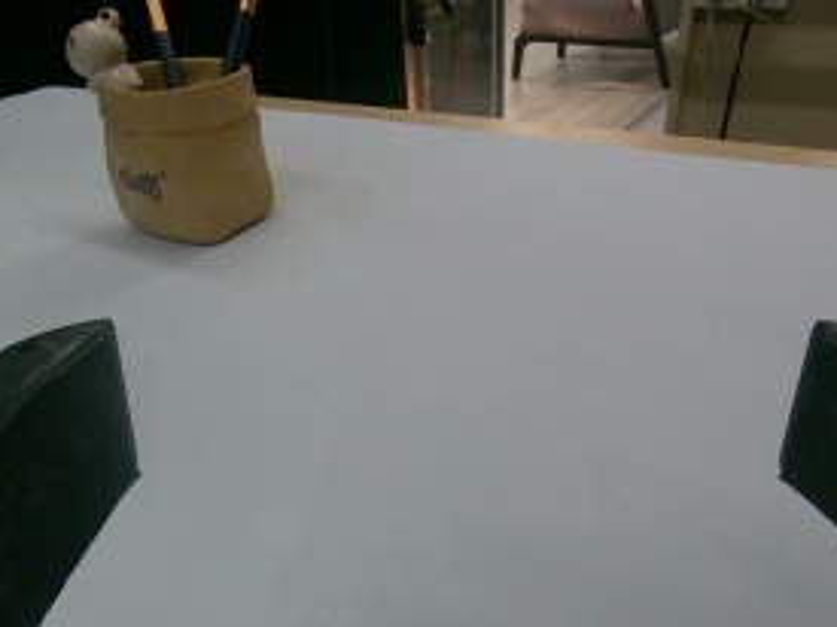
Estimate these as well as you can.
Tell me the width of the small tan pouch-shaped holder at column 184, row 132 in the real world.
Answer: Something like 0.077 metres.
